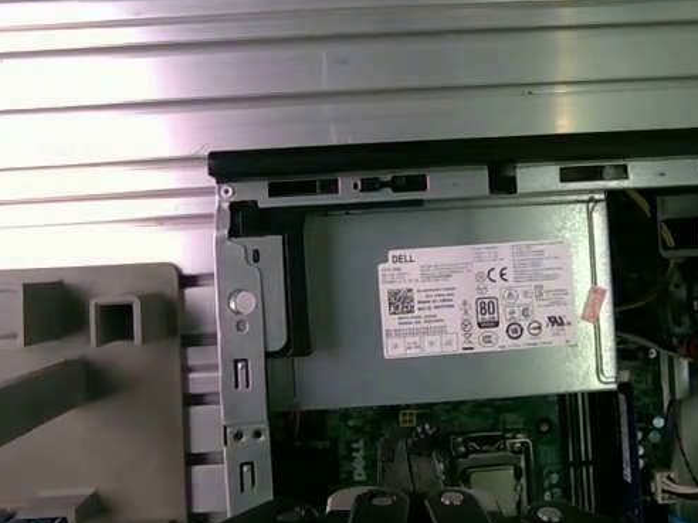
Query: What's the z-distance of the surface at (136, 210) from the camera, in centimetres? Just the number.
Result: 38.4
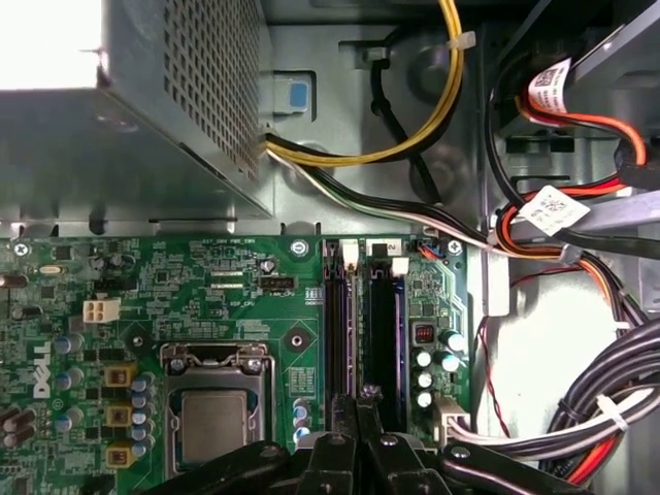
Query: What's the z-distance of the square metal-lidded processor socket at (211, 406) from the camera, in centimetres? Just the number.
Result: 18.5
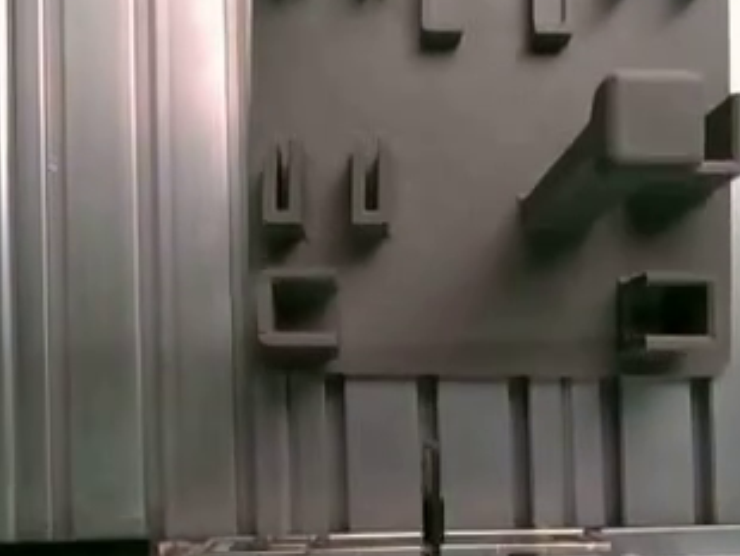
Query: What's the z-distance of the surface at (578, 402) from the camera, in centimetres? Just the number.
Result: 40.7
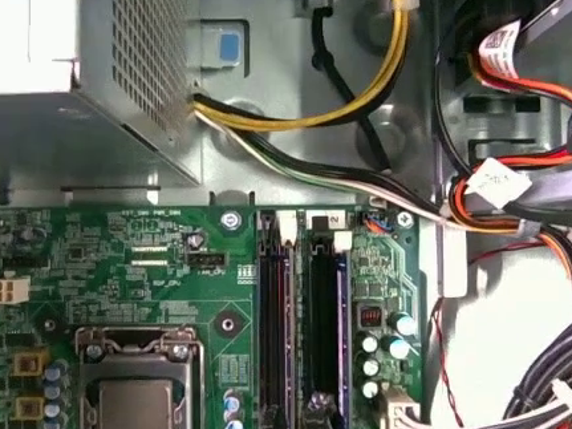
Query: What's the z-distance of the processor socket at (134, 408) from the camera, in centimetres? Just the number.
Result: 20.9
